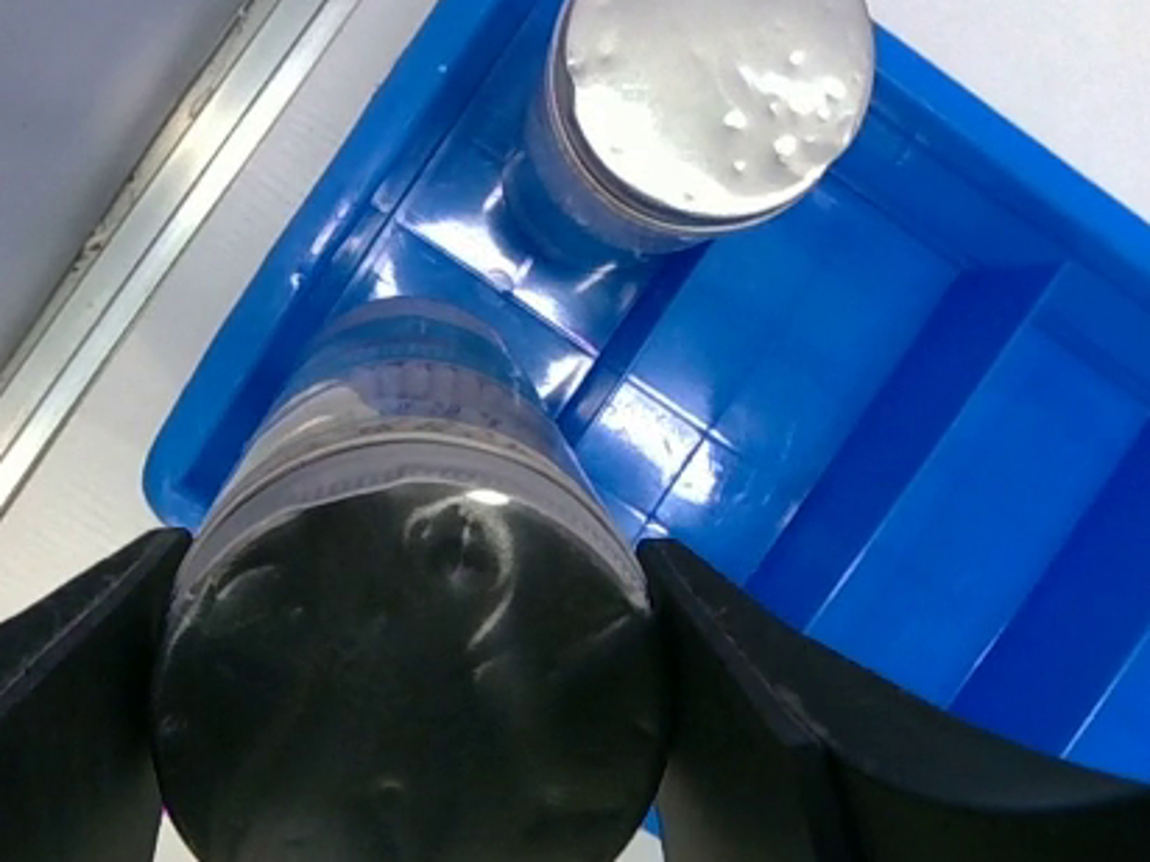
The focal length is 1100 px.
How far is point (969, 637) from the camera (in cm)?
36.1
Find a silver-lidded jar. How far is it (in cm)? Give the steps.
Pixel: (400, 553)
Edges: (204, 521), (657, 785)
Size in pixels = sqrt((657 - 204)^2 + (785 - 521)^2) = 524 px
Physical size: about 5.6 cm
Depth = focal length * physical size / size in pixels = 1100 * 5.6 / 524 = 11.8 cm
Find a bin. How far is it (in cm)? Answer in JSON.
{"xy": [1031, 444], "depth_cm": 35.6}
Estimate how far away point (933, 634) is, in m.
0.360
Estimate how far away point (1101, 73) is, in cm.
35.2
